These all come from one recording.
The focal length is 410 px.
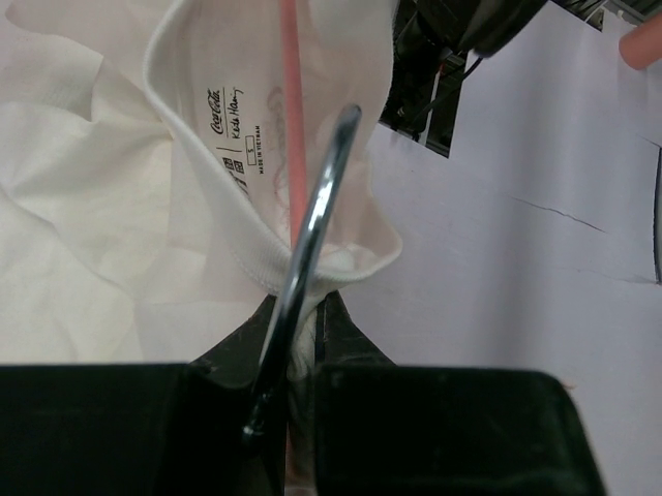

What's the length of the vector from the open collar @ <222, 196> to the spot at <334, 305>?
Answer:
4.7 cm.
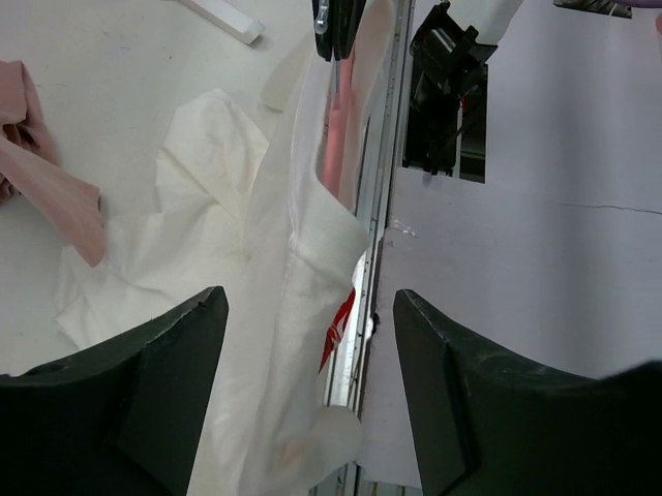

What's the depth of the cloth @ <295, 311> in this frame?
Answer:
16.8 cm.
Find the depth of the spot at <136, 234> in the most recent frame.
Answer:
45.0 cm.
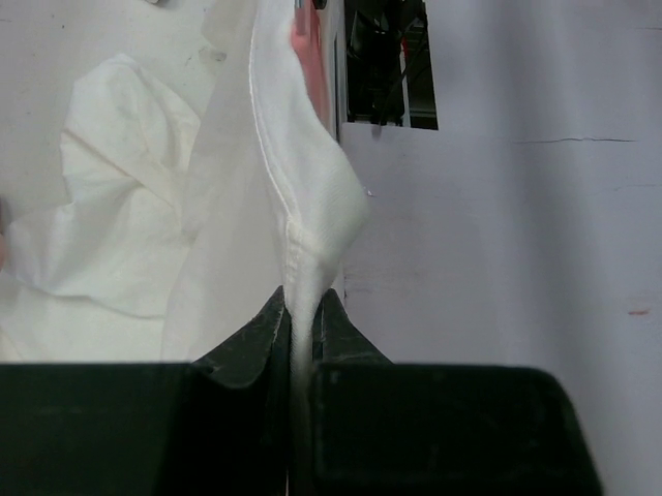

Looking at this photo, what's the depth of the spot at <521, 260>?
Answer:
46.4 cm.
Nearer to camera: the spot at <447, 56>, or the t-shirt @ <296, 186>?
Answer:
The t-shirt @ <296, 186>.
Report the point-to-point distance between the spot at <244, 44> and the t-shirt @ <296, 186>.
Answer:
43.9 cm.
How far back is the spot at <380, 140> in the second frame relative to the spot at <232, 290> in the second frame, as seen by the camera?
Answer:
8.0 cm.
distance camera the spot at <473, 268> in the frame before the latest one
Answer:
50.7 cm.
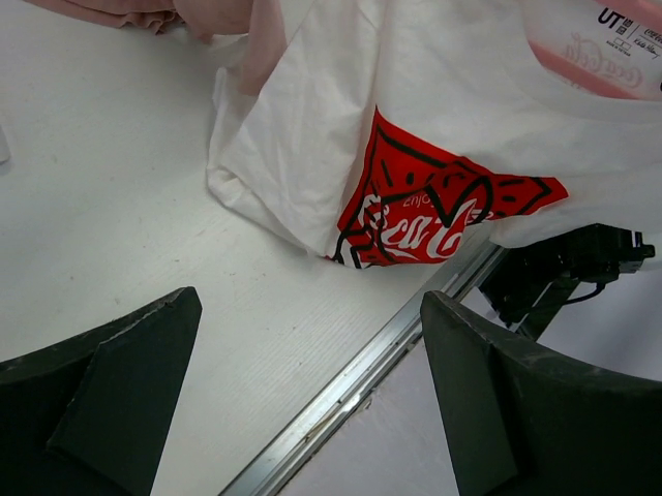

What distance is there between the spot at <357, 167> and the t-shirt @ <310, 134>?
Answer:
5.5 cm.
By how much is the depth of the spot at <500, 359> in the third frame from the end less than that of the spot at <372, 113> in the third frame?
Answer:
41.3 cm.
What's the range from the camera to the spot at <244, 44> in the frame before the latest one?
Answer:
48.7 cm.
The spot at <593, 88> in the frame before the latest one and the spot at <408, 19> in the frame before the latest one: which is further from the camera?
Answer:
The spot at <593, 88> in the frame before the latest one.
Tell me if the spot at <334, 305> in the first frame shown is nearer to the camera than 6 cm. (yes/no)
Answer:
No.
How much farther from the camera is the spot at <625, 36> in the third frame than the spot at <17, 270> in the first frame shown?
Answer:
25.6 cm.
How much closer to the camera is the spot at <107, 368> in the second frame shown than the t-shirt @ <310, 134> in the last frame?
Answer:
30.8 cm.
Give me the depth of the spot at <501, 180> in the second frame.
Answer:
55.3 cm.
